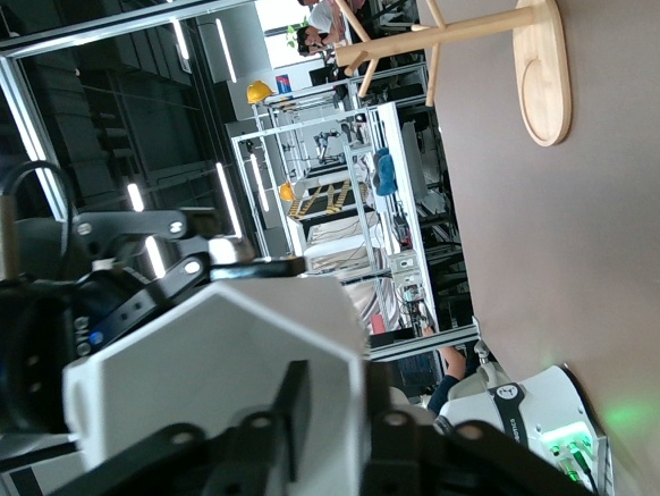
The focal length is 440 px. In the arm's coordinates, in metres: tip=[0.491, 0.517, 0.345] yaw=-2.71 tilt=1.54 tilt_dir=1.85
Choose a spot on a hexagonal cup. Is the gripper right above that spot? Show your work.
Hexagonal cup: at (216, 372)
Going straight down, the gripper lands at: (336, 385)
Gap right in the picture ≈ -0.014 m
Gap up in the picture ≈ -0.004 m
Picture right, in the arm's axes = (cos(yaw), sin(yaw)) = (cos(-2.71), sin(-2.71)) = (-0.908, -0.418)
Picture up, in the arm's axes = (-sin(yaw), cos(yaw)) = (0.418, -0.908)
Move = gap right * picture right + gap up * picture up = -0.014 * (-0.908, -0.418) + (-0.004) * (0.418, -0.908) = (0.011, 0.009) m
New position = tip + move = (0.491, 0.517) + (0.011, 0.009) = (0.502, 0.526) m
Distance to move = sqrt(0.011^2 + 0.009^2) = 0.014 m
Lined up (within 0.02 m)? 0.014 < 0.02, so yes
